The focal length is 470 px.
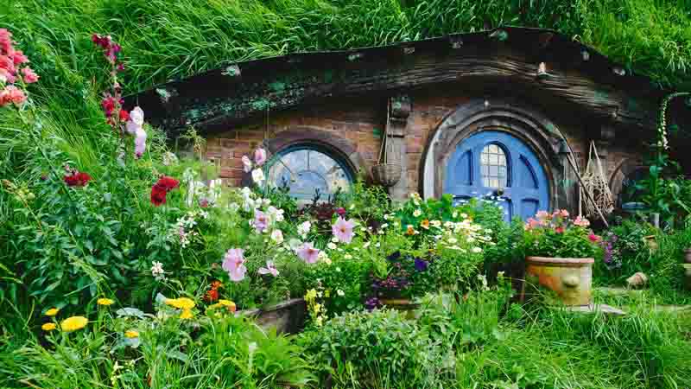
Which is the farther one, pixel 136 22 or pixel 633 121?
pixel 633 121

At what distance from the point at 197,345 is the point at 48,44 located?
431 centimetres

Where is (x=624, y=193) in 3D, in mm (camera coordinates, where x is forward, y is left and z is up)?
(7684, -4551, 21)

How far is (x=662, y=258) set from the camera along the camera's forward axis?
5801mm

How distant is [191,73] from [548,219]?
430 centimetres

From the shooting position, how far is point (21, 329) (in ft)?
7.92

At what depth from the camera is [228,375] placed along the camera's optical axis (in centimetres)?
223

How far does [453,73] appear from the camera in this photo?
6297 mm

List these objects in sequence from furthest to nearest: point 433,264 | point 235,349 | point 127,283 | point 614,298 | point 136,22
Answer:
point 136,22 → point 614,298 → point 433,264 → point 127,283 → point 235,349

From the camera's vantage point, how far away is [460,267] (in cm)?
391

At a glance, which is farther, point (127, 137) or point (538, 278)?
point (538, 278)

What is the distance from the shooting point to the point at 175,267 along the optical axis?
2990 millimetres

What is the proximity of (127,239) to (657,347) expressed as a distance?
3656 mm

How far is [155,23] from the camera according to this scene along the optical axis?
5.90 m

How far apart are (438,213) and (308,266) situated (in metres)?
2.05

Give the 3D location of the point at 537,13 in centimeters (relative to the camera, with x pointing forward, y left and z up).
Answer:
(741, -303, 285)

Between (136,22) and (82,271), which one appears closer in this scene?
(82,271)

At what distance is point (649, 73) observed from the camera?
736 cm

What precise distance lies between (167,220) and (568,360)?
2807 millimetres

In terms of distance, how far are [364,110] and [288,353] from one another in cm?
432

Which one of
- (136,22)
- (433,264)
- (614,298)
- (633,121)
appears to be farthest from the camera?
(633,121)

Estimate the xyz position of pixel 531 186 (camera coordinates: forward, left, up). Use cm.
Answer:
(722, -286, 13)

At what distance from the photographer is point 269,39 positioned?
6164 mm
